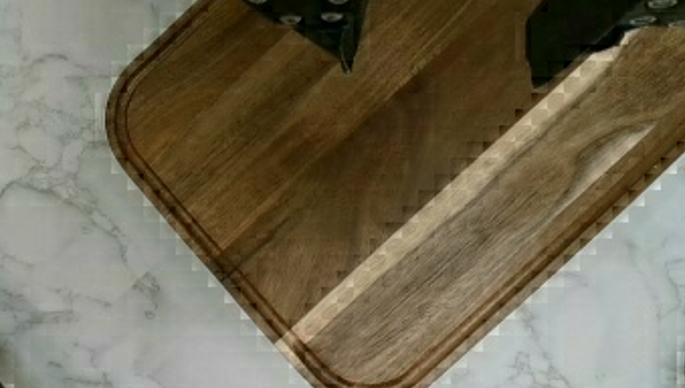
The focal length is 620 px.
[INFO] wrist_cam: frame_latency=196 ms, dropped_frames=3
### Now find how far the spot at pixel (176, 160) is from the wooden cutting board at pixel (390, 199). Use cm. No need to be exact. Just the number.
16

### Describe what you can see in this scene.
A wooden board with rounded corners and a groove around its edge lies at an angle on a white surface with grey marbling. The wood has dark and light brown bands, including one pale stripe. Two dark gripper fingers reach in from the top of the view.

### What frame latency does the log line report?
The log line reports a frame latency of 196 ms.

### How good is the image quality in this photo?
The image is low in quality, with blocky compression marks along many of the edges.

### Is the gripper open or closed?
The gripper is open, with a clear gap between its two fingers.

